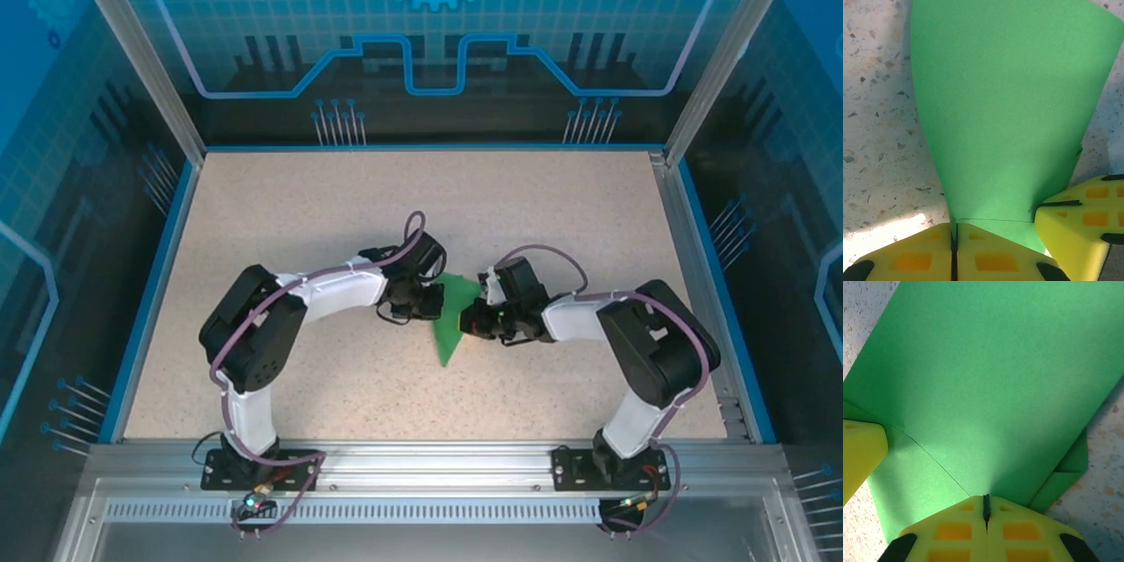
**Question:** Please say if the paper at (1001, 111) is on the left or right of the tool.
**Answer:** right

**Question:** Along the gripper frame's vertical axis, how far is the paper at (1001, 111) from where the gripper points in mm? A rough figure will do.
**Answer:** 38 up

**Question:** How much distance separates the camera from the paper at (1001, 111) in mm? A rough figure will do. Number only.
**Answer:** 110

